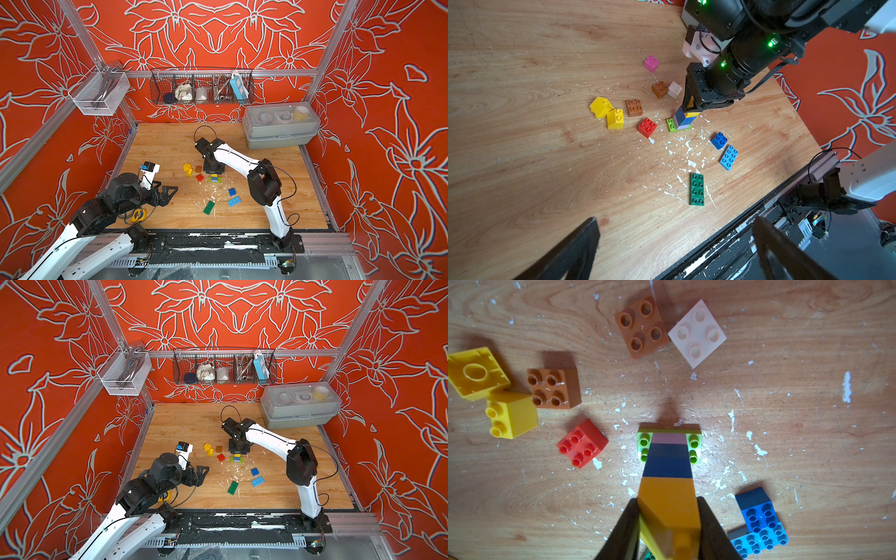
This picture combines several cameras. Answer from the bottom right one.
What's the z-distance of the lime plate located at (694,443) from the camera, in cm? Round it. approximately 15 centimeters
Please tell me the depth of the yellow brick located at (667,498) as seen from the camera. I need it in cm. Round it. approximately 8 centimeters
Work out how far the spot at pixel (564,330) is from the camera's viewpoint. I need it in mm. approximately 136 millimeters
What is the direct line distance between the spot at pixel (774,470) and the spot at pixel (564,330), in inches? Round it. approximately 10 inches
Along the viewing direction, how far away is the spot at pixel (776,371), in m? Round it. approximately 0.14 meters
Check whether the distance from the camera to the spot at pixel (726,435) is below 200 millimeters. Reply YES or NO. YES
